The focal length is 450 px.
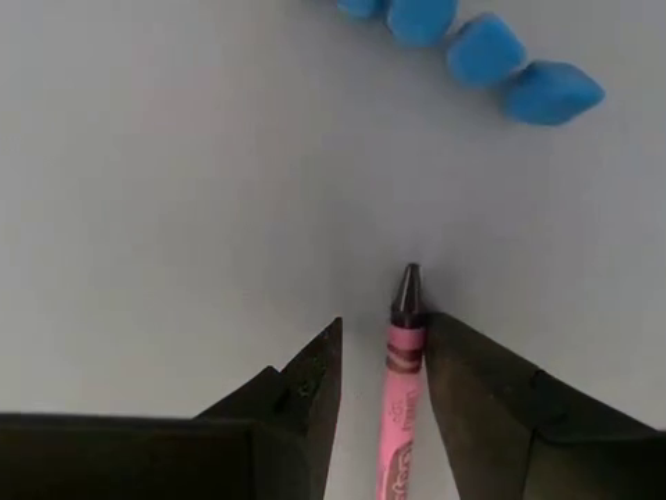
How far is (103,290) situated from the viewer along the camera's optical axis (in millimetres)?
108

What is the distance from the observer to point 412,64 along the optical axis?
0.089 m

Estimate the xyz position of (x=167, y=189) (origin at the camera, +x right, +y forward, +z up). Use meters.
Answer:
(-0.037, 0.100, 0.013)

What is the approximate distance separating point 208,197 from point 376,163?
0.038 meters

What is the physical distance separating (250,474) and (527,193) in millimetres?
82

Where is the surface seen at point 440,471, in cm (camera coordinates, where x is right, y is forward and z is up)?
(2.8, 11.7, -5.8)

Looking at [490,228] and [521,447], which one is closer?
[521,447]

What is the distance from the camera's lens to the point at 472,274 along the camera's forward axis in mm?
101

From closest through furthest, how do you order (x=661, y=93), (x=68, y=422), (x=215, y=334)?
(x=68, y=422) < (x=661, y=93) < (x=215, y=334)

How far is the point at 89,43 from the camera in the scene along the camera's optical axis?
93 mm

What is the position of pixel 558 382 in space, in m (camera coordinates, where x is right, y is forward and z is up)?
(0.035, 0.069, -0.021)

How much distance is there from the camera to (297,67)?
91 millimetres

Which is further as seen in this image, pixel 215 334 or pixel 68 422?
pixel 215 334

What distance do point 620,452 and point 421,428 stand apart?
0.075 metres

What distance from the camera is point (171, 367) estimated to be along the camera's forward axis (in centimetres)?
11.3

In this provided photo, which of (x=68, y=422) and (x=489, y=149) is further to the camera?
(x=489, y=149)

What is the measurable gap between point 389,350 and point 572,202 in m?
0.051

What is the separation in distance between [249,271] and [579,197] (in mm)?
74

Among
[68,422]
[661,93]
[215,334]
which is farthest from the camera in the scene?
[215,334]

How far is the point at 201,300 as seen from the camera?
107 mm

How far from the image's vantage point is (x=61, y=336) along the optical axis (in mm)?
113

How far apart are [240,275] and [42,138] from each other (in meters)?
0.053

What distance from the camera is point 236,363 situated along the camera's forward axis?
0.112 m
